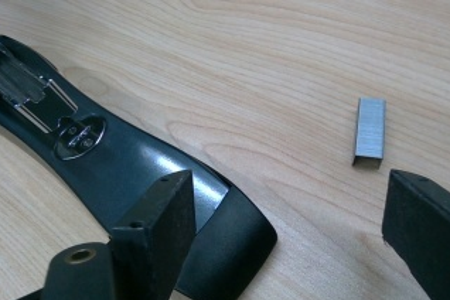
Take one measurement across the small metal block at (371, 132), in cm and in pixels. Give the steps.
Real size ≈ 1.2 cm
Endpoints: (357, 131), (384, 133)
Size in the image = √((384 − 357)² + (133 − 131)²) = 27 px
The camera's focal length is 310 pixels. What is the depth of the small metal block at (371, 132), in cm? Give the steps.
Depth = focal length × real size / size in the image = 310 × 1.2 / 27 = 13.8 cm
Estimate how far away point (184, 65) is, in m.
0.195
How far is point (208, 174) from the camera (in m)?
0.136
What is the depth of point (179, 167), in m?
0.141
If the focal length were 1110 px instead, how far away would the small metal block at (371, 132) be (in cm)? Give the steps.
Depth = focal length × real size / size in the image = 1110 × 1.2 / 27 = 49.3 cm
